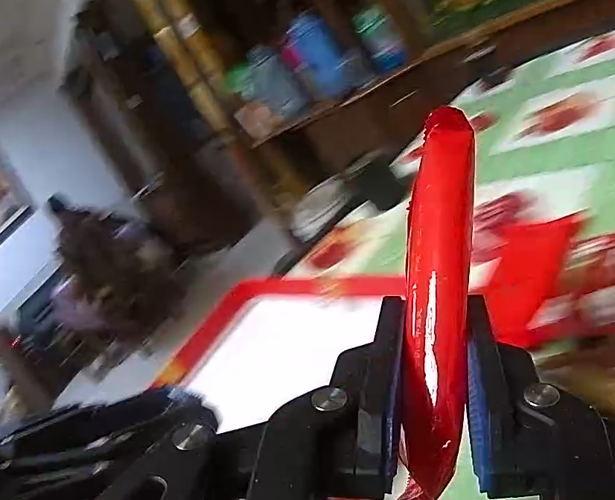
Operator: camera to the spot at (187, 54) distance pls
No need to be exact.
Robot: Maybe 2.31 meters.
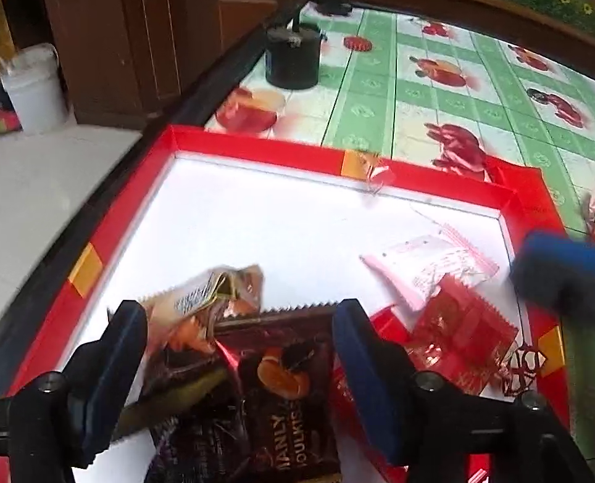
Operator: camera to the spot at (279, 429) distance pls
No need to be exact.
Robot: Maybe 0.11 meters.
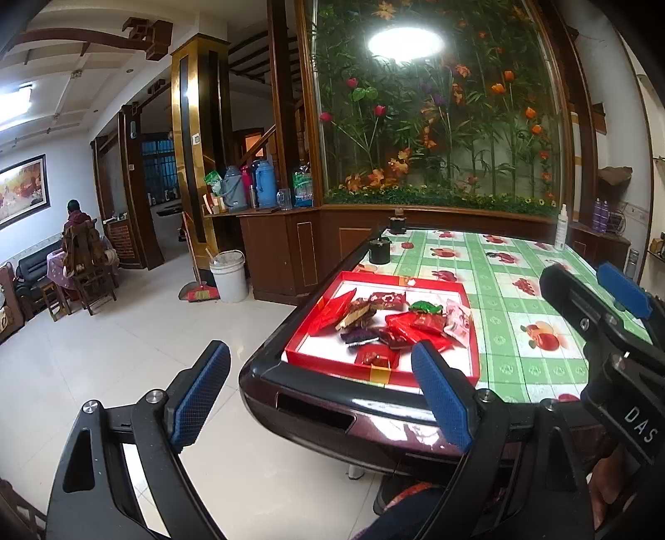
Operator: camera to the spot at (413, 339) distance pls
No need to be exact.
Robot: Maybe 0.34 meters.
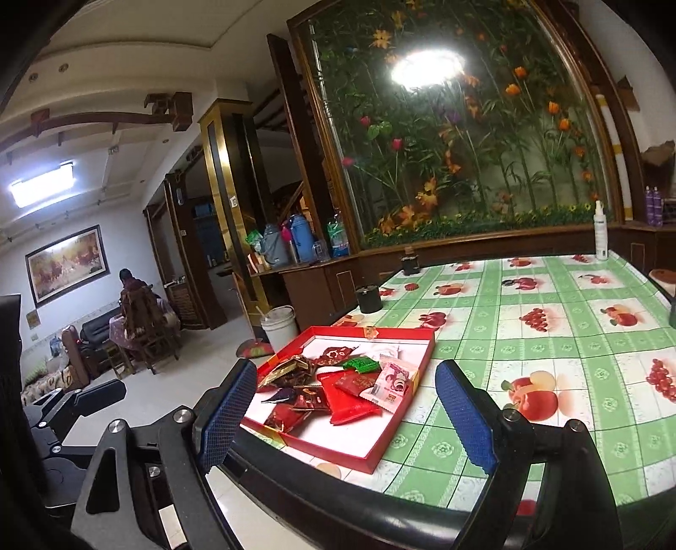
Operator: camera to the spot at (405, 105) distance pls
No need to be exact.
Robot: Maybe 1.29 meters.
